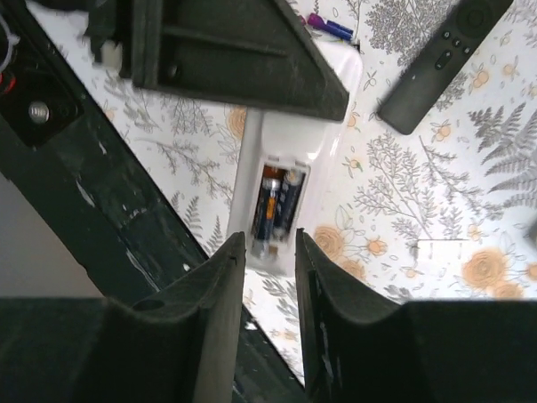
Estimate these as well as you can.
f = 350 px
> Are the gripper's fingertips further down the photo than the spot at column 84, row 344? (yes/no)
No.
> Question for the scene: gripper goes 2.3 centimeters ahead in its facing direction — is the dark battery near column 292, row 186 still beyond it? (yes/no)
Yes.
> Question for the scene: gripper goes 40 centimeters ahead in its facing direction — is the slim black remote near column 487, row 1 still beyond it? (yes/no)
No.
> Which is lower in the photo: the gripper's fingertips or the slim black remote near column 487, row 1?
In the photo, the gripper's fingertips appear lower than the slim black remote near column 487, row 1.
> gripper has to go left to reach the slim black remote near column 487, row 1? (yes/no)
No.
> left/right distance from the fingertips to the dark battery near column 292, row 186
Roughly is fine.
Right: 1 centimeter.
